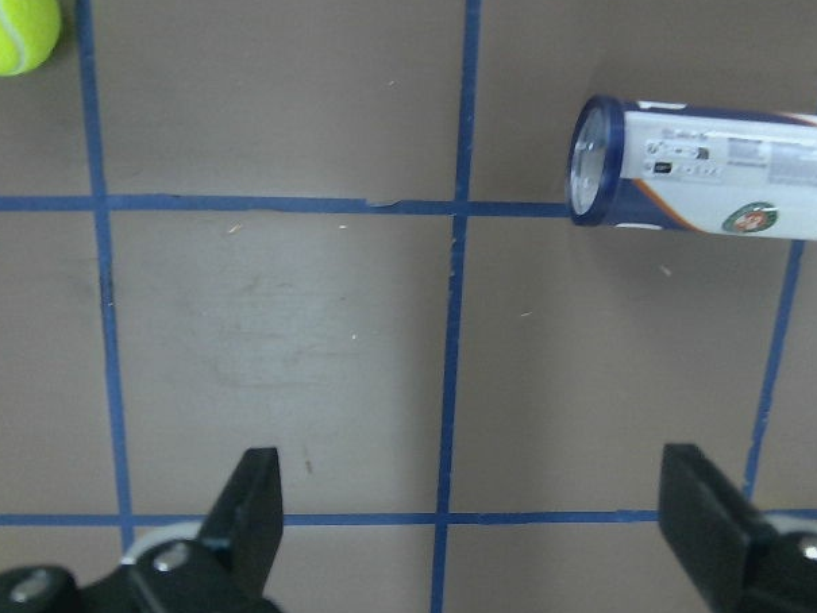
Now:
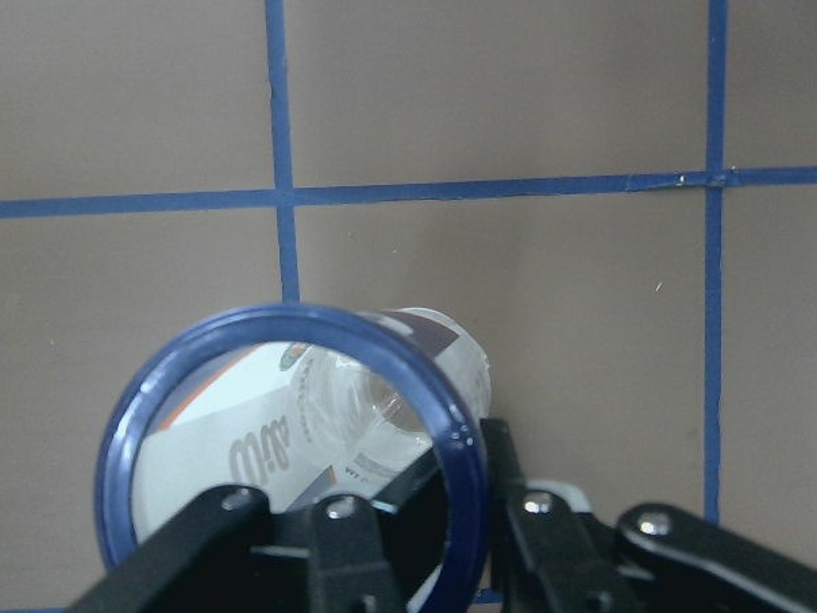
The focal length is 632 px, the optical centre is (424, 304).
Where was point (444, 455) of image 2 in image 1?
moved
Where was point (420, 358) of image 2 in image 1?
moved
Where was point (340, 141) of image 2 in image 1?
out of view
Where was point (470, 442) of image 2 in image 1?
moved
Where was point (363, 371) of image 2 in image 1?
out of view
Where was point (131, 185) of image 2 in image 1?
out of view
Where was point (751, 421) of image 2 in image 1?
out of view
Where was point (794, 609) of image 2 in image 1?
on the gripper
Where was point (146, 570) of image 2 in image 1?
on the gripper
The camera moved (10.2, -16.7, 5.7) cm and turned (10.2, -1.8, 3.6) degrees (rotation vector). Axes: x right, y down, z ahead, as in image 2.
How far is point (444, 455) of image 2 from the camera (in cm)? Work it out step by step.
Match in image 1: it moved, so can't triangulate
Depth ≈ 13.1 cm
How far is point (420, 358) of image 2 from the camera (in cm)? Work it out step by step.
Match in image 1: it moved, so can't triangulate
Depth ≈ 13.7 cm
